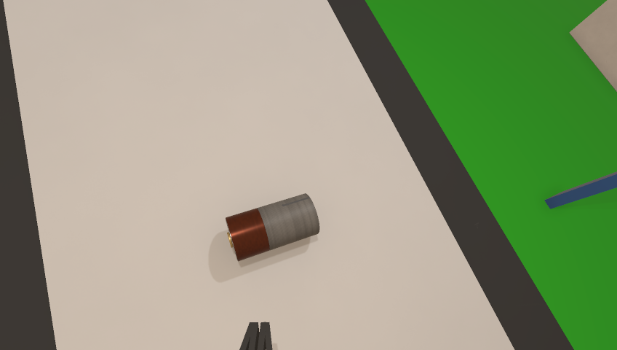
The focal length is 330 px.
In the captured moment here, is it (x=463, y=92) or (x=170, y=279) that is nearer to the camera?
(x=170, y=279)

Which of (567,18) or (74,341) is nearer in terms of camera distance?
(74,341)

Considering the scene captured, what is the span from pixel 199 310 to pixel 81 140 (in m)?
0.130

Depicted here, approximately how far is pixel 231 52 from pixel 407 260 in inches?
7.78

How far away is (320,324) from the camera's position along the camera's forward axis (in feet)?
0.628

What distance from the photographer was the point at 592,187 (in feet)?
3.941

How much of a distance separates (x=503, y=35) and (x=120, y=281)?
6.867 feet

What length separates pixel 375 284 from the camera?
0.206 m

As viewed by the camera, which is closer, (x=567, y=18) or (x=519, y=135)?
(x=519, y=135)

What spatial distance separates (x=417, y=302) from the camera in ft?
0.676

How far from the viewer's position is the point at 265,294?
193mm

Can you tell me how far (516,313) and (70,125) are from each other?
0.314 metres

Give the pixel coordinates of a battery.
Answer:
(272, 226)

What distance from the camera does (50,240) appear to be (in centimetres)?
18.3

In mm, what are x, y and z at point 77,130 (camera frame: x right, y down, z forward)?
(-147, -28, 209)

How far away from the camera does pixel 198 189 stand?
0.209 meters

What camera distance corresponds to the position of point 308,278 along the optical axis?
20.0cm

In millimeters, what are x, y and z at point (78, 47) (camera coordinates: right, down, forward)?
(-162, -89, 231)
